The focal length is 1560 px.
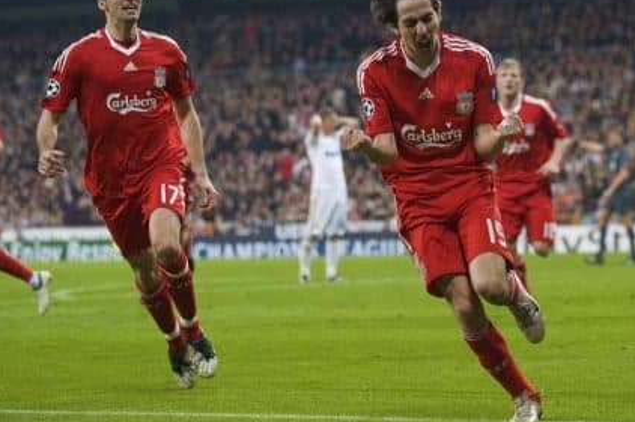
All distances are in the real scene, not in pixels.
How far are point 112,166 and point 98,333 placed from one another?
17.8 feet

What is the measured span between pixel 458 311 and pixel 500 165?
31.1 ft

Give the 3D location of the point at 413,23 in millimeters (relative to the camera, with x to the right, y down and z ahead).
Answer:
(521, -1022, 8529)

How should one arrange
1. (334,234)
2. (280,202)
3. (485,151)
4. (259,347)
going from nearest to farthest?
(485,151), (259,347), (334,234), (280,202)

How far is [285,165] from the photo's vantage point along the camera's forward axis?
43475 millimetres

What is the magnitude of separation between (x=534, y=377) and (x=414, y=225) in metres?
2.57

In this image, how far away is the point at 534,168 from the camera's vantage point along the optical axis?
1760 cm

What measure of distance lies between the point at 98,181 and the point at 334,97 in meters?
35.1

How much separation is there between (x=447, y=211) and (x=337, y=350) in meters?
4.93

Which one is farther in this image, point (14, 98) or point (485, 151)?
point (14, 98)

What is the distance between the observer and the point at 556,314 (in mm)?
16666

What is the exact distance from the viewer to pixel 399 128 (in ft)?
28.9

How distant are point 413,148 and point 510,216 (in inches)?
346

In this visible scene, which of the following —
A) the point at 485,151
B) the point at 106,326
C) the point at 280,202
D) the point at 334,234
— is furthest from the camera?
the point at 280,202

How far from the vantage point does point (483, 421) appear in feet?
28.4

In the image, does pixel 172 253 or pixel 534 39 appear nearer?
pixel 172 253

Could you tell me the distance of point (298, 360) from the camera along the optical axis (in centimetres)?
1256

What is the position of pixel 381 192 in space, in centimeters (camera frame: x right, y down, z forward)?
(165, -49, 4039)

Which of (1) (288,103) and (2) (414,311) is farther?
(1) (288,103)

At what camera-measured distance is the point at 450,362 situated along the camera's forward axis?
1207 centimetres

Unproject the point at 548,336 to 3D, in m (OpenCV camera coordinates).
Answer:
(2.06, 1.12, 14.00)

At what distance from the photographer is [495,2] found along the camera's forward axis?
159ft

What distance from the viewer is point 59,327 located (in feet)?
54.8
